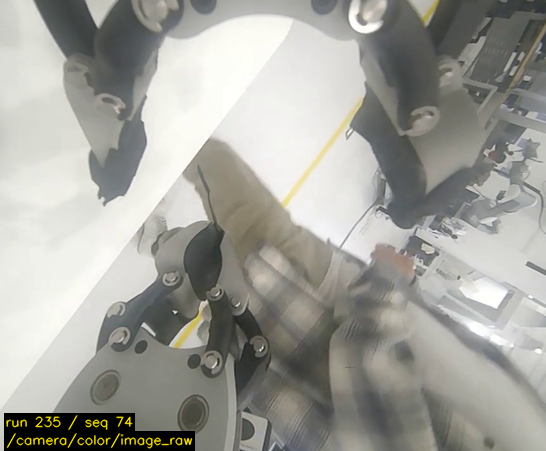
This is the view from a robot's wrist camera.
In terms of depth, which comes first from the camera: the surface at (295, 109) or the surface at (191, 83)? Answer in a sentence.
Pretty sure it's the surface at (191, 83).

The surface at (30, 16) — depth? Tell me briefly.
Maybe 19.4 centimetres.

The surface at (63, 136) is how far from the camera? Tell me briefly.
Depth: 25.9 centimetres.

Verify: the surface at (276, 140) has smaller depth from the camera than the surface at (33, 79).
no

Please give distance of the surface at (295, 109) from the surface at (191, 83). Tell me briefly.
146.9 centimetres or so.

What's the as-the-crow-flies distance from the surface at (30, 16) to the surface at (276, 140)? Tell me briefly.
Roughly 156.4 centimetres in a straight line.

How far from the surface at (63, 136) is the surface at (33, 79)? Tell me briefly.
Straight line: 5.4 centimetres.

